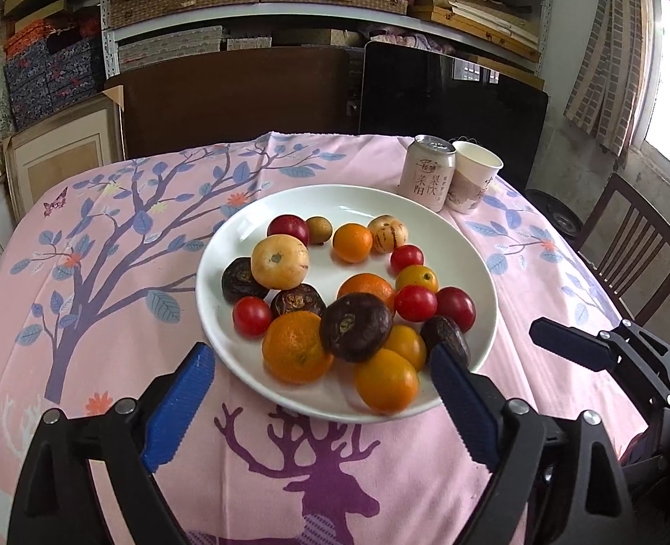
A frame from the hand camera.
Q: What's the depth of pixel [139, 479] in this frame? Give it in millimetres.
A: around 43mm
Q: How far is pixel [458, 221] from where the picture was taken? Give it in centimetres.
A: around 35.5cm
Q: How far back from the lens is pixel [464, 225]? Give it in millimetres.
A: around 349mm
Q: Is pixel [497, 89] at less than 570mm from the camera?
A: no
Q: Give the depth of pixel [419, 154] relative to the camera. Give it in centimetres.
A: around 31.4cm
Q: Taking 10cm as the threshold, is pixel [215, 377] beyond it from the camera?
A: yes
